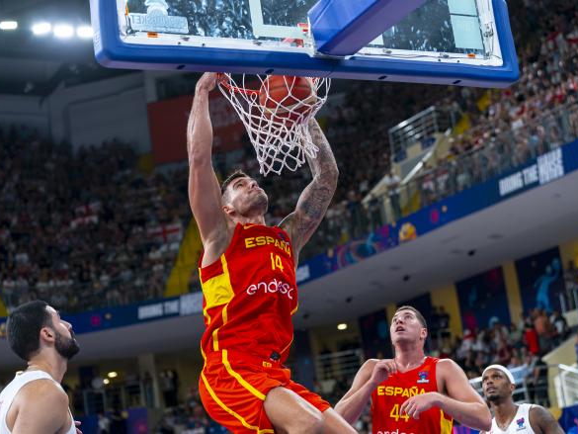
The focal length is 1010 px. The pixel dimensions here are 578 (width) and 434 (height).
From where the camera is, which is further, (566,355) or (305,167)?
(305,167)

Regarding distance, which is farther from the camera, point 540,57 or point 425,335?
point 540,57

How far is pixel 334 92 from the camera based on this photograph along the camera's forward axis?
3108 cm

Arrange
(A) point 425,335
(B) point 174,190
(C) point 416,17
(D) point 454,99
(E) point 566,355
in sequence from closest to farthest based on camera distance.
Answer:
1. (C) point 416,17
2. (A) point 425,335
3. (E) point 566,355
4. (D) point 454,99
5. (B) point 174,190

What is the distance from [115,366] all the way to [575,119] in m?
18.5

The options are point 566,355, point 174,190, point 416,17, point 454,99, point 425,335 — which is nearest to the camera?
point 416,17

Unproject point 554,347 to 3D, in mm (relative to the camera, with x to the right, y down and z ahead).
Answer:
(5081, 2493, 19340)

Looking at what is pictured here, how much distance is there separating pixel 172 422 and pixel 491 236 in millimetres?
9698

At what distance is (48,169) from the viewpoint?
31092 mm

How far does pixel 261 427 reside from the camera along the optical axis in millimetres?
5115

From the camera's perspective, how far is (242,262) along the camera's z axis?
5.48m

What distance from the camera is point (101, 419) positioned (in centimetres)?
2499

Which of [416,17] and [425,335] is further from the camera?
[425,335]

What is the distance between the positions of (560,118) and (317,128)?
1143 cm

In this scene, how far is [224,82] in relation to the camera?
5.94 m

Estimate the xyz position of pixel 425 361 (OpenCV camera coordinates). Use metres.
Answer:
(0.91, 0.97, 6.79)

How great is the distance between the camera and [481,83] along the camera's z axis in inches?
232

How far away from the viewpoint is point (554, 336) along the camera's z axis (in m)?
19.4

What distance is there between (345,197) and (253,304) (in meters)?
20.6

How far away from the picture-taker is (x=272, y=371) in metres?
5.33

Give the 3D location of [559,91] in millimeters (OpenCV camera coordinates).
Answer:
(5025, -2329, 18778)

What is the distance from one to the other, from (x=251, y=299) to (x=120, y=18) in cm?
160

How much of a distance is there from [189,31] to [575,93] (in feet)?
44.2
